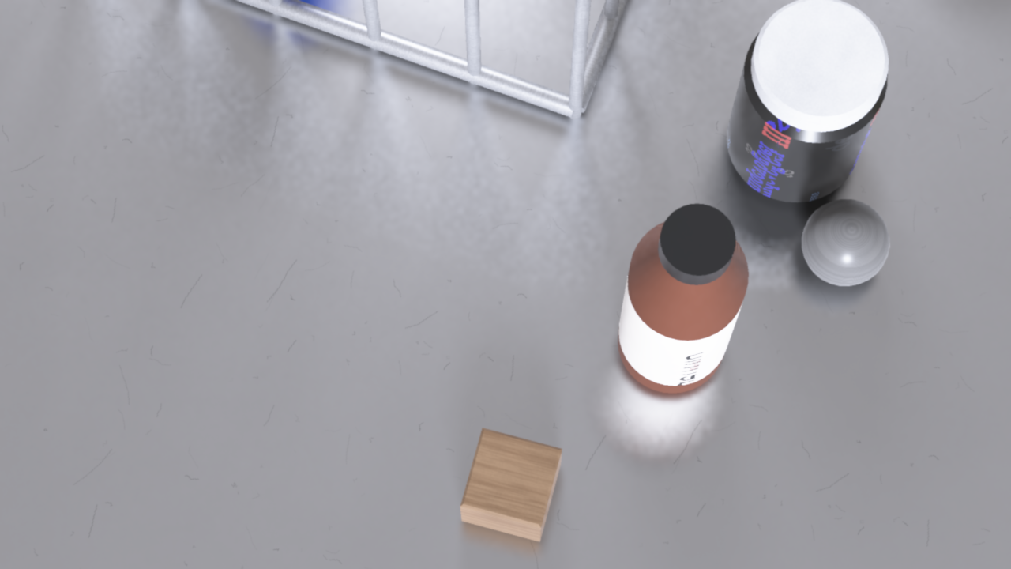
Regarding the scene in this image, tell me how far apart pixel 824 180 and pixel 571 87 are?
4.84 inches

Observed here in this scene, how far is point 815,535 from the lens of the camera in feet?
3.337

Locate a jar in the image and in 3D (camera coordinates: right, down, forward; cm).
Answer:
[807,99], at (12.8, -7.8, 96.3)

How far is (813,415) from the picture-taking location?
103.3 cm

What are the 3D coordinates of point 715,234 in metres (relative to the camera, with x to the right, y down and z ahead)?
(0.083, -0.020, 0.896)

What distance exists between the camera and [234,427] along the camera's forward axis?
3.385 feet

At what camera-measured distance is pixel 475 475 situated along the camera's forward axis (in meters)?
0.988

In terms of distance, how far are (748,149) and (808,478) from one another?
0.496 feet

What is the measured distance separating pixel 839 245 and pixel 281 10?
0.287 metres

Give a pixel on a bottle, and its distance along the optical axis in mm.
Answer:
(682, 299), 918 mm

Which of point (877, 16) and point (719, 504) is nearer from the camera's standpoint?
point (719, 504)

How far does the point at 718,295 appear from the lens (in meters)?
0.919

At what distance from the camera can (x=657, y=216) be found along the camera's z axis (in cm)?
106.0

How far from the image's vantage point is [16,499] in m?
1.022

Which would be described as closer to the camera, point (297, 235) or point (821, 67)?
point (821, 67)

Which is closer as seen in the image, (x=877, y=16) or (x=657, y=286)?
(x=657, y=286)

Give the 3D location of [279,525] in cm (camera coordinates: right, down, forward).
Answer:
(-10.2, 10.8, 101.9)

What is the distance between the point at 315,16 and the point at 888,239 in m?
0.289

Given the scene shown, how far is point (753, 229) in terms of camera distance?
1.058 metres
